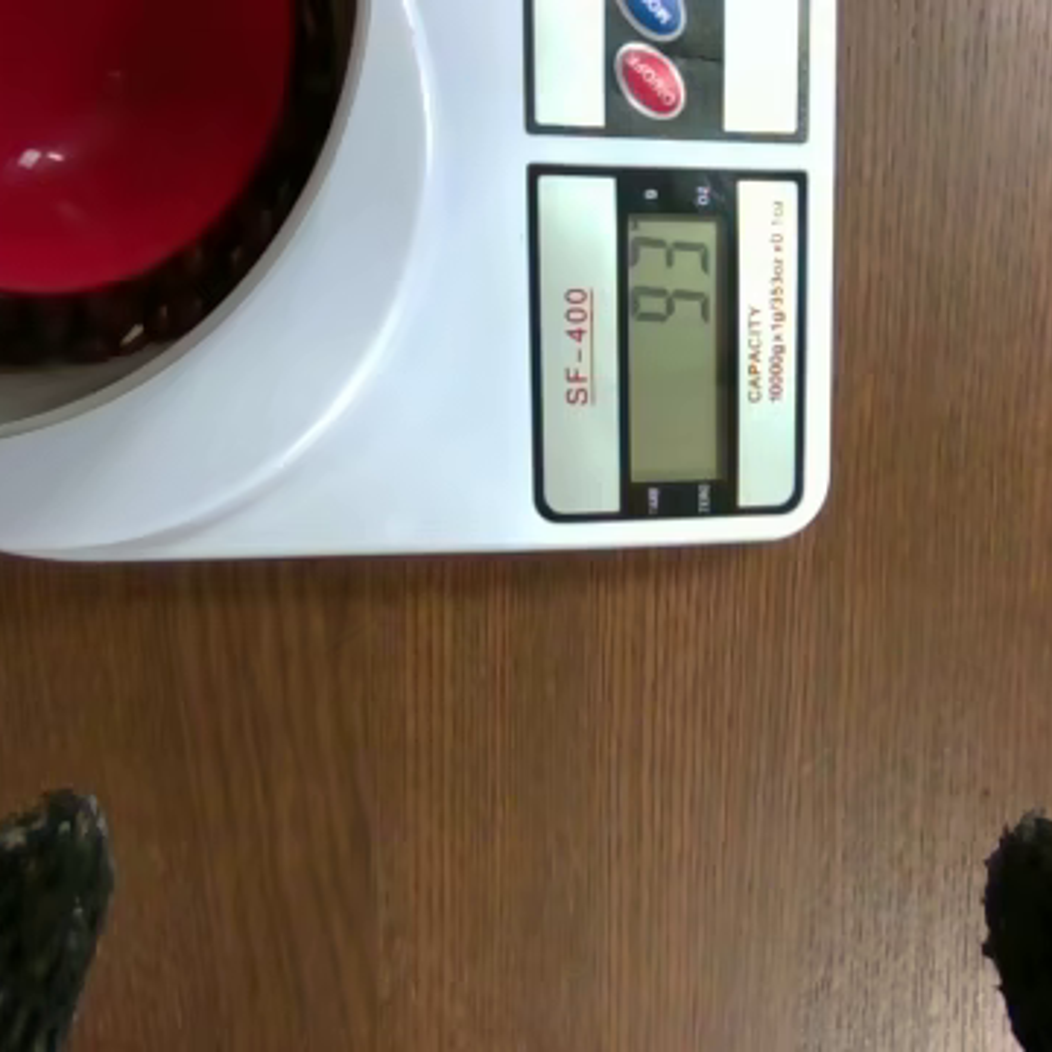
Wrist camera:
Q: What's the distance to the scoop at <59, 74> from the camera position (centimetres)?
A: approximately 12.2cm
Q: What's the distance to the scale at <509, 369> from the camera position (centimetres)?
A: approximately 18.4cm
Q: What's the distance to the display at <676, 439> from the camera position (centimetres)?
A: approximately 19.2cm
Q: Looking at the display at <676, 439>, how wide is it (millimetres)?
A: approximately 19mm
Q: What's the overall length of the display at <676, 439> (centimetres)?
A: approximately 5.2cm
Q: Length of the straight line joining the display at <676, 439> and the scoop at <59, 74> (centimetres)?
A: approximately 11.9cm
